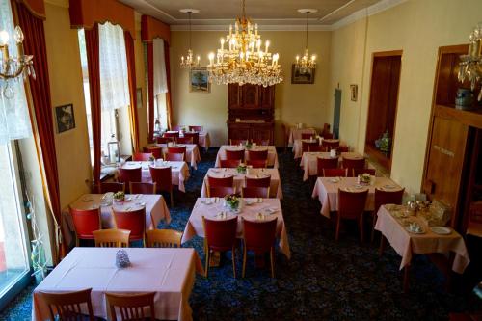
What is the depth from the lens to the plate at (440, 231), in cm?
573.0
